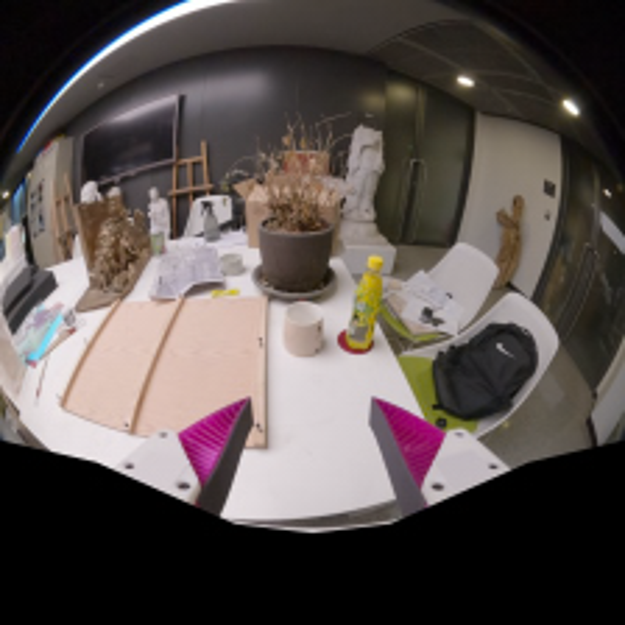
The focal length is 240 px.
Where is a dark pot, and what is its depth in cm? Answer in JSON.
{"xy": [291, 260], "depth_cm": 66.3}
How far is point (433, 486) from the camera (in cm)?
6.3
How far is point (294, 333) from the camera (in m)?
0.519
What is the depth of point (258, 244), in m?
1.030
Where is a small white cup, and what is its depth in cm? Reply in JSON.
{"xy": [297, 344], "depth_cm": 53.4}
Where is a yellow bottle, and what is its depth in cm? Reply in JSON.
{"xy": [358, 336], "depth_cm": 54.9}
